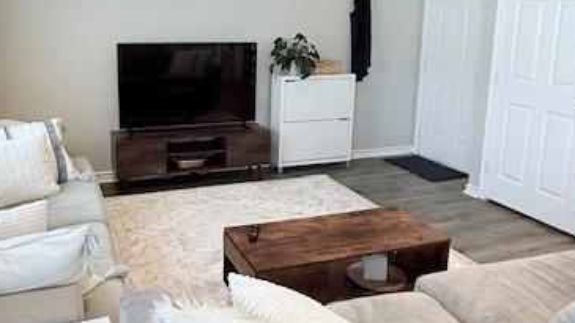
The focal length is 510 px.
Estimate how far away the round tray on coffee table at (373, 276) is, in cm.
239.3
